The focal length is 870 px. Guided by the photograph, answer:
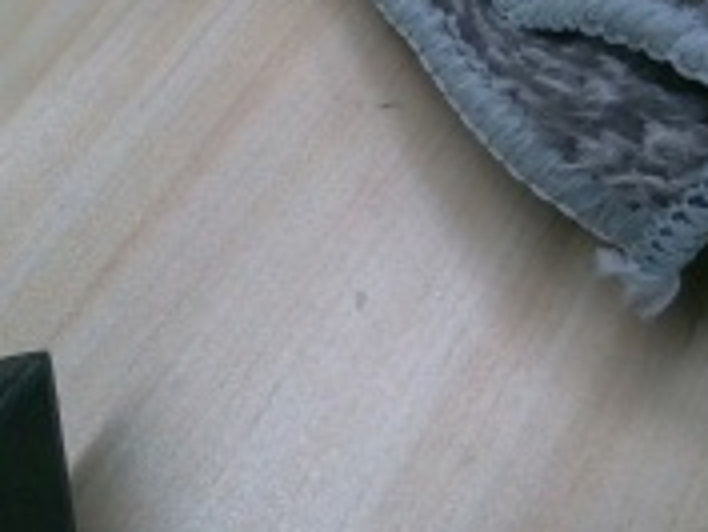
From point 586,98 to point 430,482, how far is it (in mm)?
46

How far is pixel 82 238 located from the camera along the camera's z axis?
118 millimetres

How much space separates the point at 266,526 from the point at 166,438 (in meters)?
0.02

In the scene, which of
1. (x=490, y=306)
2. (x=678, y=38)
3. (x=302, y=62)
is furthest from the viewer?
(x=302, y=62)

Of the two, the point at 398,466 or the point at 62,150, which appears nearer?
the point at 398,466

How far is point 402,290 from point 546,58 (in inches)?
1.32

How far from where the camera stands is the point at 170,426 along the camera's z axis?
10.4 centimetres

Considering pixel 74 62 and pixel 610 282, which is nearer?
pixel 610 282

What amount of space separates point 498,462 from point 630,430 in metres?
0.02

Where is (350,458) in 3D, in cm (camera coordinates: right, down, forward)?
(0.0, 2.3, 10.1)

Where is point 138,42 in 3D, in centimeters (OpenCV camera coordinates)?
(-3.2, -3.4, 13.6)

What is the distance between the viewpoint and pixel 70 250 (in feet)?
0.38

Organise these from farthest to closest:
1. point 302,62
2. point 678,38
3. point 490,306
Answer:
point 302,62, point 490,306, point 678,38

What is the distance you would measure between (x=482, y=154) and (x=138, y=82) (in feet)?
0.17

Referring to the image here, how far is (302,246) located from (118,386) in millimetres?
29

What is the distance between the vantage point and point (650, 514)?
96mm

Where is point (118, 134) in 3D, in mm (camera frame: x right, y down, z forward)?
(-33, -18, 127)

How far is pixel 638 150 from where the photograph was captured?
0.09 m

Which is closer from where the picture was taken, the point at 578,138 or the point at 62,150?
the point at 578,138

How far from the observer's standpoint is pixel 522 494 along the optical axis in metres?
0.10

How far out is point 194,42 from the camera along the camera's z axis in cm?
13.5

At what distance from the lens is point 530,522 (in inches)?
3.80

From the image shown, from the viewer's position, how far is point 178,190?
122mm
